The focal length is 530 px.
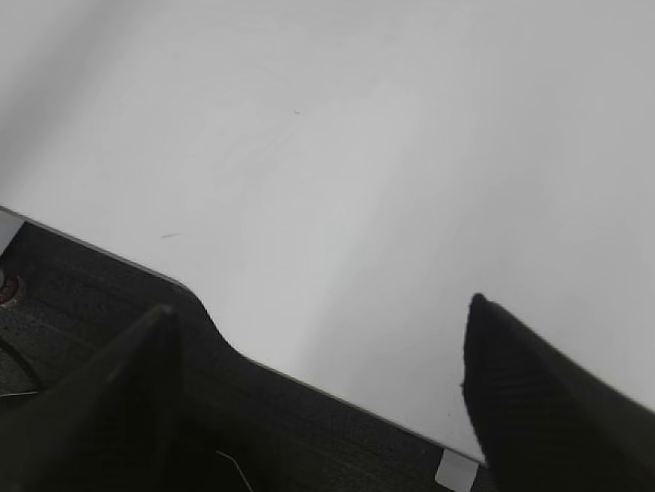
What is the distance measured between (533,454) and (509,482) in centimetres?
1.5

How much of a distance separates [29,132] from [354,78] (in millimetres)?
229

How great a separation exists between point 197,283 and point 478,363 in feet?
0.80

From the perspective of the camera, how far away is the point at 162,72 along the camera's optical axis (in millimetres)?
386

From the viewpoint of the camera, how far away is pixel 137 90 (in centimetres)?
38.0

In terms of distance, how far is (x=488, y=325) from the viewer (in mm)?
105

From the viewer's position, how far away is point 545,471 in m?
0.08

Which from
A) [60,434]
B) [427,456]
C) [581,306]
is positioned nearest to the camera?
[60,434]

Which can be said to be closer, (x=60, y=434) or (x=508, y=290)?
(x=60, y=434)

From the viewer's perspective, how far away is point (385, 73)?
38.4 cm

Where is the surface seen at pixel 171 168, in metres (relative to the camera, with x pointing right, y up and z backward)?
(-0.104, 0.052, -0.357)

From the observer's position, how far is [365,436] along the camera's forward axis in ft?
3.13

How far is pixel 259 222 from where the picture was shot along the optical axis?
34.3 centimetres

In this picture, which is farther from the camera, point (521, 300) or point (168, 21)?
point (168, 21)

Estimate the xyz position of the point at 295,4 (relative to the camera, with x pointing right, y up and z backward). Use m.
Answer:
(-0.024, 0.186, -0.407)

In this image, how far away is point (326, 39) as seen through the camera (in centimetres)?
39.5

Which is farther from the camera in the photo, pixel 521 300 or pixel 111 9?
pixel 111 9

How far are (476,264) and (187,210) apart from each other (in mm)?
186

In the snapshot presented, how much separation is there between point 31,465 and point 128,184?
0.31 meters

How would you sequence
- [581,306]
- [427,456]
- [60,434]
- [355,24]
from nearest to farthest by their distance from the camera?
1. [60,434]
2. [581,306]
3. [355,24]
4. [427,456]

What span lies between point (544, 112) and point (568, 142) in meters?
0.03

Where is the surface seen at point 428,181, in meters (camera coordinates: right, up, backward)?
(0.067, 0.043, -0.352)

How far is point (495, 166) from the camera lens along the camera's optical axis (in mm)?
356
